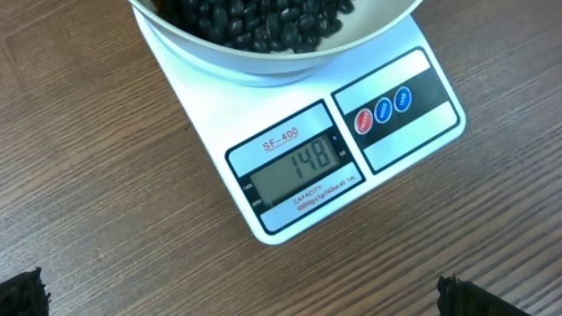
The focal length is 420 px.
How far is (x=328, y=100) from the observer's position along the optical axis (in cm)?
25.2

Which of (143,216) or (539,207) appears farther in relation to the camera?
(539,207)

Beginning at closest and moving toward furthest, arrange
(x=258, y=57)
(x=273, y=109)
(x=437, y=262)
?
(x=258, y=57) → (x=273, y=109) → (x=437, y=262)

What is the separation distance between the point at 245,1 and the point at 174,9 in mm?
38

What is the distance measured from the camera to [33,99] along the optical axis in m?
0.248

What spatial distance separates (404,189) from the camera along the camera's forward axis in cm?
27.7

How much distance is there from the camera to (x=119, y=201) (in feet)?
0.814

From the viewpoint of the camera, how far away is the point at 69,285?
23.8cm

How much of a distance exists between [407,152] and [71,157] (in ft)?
0.670

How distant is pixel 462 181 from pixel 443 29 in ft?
0.347

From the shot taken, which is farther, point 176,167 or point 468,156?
point 468,156

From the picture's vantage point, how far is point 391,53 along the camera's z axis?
261 millimetres

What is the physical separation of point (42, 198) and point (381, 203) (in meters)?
0.208

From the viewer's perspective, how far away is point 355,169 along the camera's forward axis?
25.4cm

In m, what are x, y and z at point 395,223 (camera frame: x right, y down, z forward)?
(0.072, 0.041, 0.273)

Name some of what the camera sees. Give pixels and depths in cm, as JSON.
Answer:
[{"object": "white scale", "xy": [336, 162], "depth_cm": 25.2}]

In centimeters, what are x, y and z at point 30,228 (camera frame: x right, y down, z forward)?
(-14.8, 4.2, 23.8)

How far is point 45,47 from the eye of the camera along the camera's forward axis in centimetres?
25.3
